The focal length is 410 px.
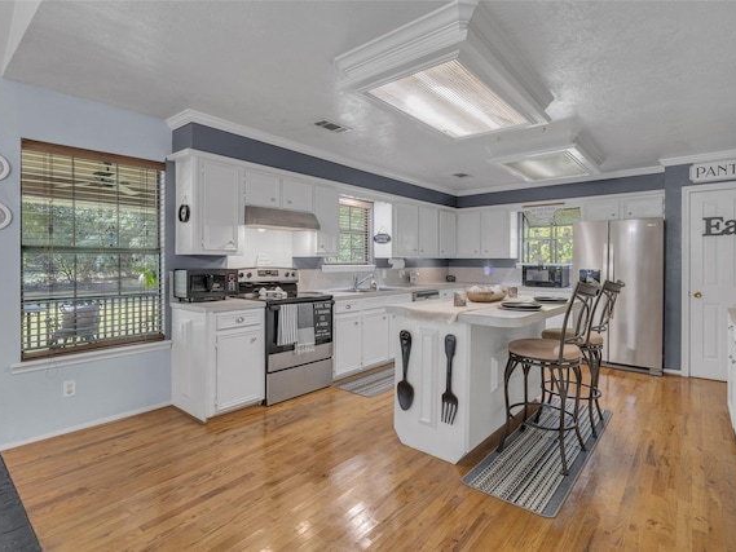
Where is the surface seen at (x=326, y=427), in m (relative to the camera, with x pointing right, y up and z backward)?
(-0.32, -1.17, -3.18)

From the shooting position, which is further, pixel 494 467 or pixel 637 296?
pixel 637 296

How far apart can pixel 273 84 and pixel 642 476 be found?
11.4ft

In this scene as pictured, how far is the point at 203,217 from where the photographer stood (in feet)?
11.6

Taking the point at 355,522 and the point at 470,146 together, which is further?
the point at 470,146

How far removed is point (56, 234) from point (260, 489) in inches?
95.6

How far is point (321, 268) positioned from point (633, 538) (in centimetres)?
380

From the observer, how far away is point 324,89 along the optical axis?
9.69 feet

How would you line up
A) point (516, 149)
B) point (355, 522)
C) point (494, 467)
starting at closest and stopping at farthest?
point (355, 522)
point (494, 467)
point (516, 149)

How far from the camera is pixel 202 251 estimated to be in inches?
139

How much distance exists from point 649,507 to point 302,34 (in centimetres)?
314

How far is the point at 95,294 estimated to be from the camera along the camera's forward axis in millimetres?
3302

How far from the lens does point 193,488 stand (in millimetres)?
2342

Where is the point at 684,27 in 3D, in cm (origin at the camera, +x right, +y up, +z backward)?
(167, 131, -212)

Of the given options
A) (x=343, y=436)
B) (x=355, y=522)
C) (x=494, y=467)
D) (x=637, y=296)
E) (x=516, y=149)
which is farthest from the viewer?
(x=637, y=296)

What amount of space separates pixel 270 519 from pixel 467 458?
127 centimetres

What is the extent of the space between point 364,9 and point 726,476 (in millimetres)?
3321

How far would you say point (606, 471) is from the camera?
2480mm

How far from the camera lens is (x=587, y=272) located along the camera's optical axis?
196 inches

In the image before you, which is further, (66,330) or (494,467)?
(66,330)

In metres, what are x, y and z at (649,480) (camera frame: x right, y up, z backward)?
(1.66, -1.20, -2.37)

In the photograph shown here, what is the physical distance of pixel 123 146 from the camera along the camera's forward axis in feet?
11.1

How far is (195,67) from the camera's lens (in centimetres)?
265
